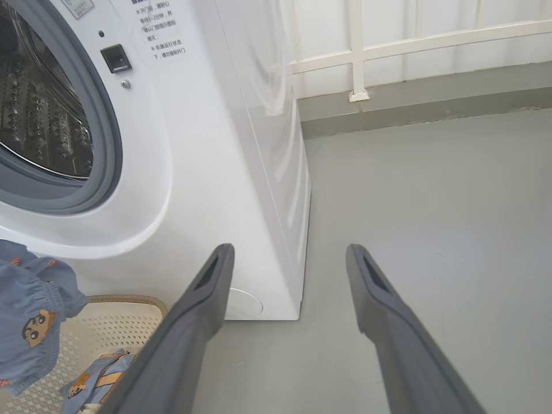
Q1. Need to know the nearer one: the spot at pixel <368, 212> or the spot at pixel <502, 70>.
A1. The spot at pixel <368, 212>

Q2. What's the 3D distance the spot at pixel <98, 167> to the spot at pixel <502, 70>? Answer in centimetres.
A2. About 121.5cm

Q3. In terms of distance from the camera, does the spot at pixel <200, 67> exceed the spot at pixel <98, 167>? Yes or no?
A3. No

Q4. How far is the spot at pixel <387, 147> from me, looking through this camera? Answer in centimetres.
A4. About 86.3cm

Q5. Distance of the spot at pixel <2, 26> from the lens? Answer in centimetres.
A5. About 49.5cm

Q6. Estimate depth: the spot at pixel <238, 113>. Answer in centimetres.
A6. About 27.7cm

